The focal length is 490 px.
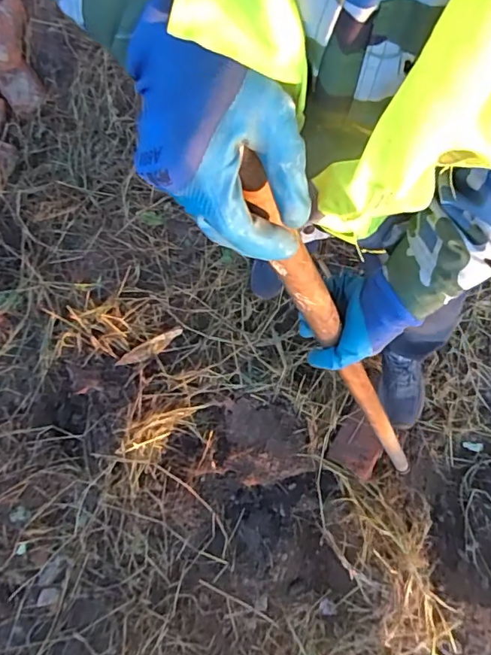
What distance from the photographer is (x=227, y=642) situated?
4.239ft

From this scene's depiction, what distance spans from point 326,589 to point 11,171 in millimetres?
1511

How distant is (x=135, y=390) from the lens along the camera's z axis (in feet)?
4.210

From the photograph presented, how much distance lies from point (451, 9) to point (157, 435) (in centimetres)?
119.7

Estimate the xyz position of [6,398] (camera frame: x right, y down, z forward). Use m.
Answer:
(-0.640, 0.186, 1.370)

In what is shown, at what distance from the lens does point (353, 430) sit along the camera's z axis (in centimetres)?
123.6

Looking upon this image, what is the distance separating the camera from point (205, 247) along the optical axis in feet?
4.289

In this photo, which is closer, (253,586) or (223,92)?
(223,92)

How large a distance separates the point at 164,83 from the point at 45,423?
4.210ft

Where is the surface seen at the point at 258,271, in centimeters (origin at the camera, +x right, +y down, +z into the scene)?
(3.4, -14.8, 127.8)

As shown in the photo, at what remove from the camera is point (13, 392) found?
1.371 metres

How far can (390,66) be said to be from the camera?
23.2cm

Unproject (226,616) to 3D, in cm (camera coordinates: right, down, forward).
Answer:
(-4.6, 72.9, 131.1)

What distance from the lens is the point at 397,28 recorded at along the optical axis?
0.212 metres

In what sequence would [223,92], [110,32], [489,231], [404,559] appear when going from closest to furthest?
[223,92] < [110,32] < [489,231] < [404,559]

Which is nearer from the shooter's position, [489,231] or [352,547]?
[489,231]

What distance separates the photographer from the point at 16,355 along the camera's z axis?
4.505 feet

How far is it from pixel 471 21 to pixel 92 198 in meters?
1.364

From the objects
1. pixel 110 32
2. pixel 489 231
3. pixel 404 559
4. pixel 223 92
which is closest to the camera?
pixel 223 92

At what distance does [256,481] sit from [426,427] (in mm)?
464

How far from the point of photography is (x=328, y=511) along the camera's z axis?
126.3cm

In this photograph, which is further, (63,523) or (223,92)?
(63,523)

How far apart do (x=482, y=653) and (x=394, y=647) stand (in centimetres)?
21.8
